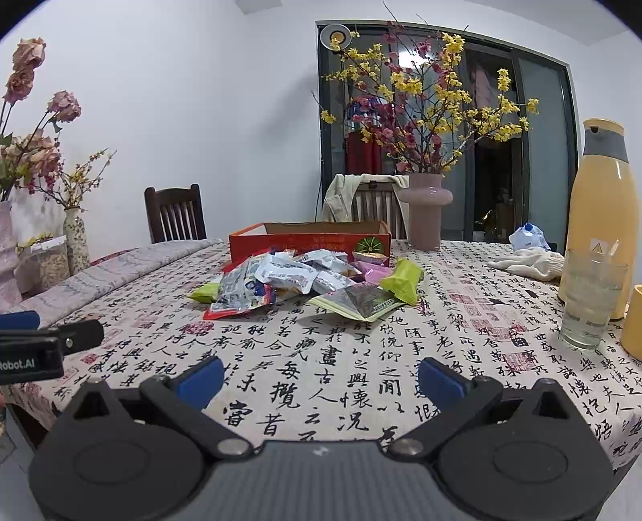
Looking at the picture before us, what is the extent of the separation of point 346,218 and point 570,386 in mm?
1310

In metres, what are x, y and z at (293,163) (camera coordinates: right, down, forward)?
(-0.204, -0.876, 1.947)

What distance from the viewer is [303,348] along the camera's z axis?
0.286 metres

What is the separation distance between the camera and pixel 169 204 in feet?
3.666

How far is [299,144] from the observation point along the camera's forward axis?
1.911 m

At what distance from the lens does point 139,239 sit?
973 millimetres

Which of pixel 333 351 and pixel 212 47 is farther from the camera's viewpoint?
pixel 212 47

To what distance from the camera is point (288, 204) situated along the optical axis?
202.2 centimetres

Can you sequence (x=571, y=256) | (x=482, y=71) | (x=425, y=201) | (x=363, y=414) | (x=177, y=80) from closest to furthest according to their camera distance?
1. (x=363, y=414)
2. (x=571, y=256)
3. (x=425, y=201)
4. (x=177, y=80)
5. (x=482, y=71)

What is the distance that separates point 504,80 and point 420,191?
1.344ft

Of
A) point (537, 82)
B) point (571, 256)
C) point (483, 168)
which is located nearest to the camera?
point (571, 256)

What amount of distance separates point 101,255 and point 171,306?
0.642 metres

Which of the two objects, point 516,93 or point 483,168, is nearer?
point 516,93

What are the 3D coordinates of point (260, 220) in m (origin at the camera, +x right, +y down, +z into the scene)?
(-0.441, -0.488, 2.051)

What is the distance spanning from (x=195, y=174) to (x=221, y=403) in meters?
1.449

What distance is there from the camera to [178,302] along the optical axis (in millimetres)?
410

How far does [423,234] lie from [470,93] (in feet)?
7.510

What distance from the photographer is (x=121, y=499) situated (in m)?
0.033

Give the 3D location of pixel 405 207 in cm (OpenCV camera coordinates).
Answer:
(42.4, -41.6, 144.2)

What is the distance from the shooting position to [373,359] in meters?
0.266

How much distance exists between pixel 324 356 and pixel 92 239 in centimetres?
88.5

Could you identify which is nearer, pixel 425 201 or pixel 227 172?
pixel 425 201

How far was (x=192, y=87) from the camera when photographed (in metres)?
1.186
